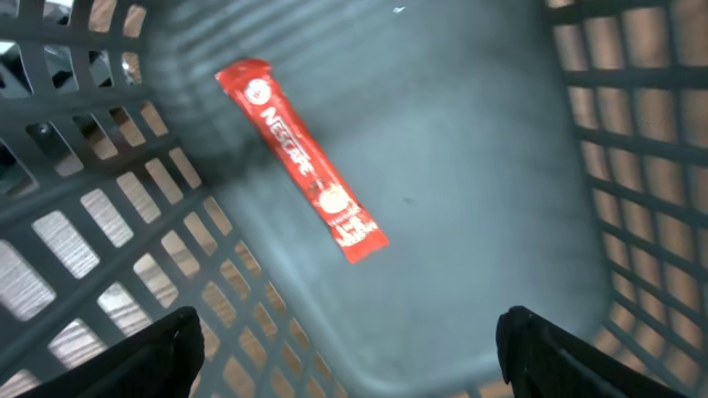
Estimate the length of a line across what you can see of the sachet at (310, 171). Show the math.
Actual size ≈ 15.9 cm
Edge pixels: (236, 62), (368, 256)
Size in pixels = √((368 - 236)² + (256 - 62)²) = 235 px
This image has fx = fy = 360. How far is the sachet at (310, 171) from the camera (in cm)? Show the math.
Distance from the camera = focal length · actual size / size in pixels = 360 · 15.9 / 235 = 24.4 cm
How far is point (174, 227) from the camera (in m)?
0.193
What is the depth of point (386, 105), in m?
0.233
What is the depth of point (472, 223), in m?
0.263
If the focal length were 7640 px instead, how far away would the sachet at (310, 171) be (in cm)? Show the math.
Distance from the camera = focal length · actual size / size in pixels = 7640 · 15.9 / 235 = 516.9 cm
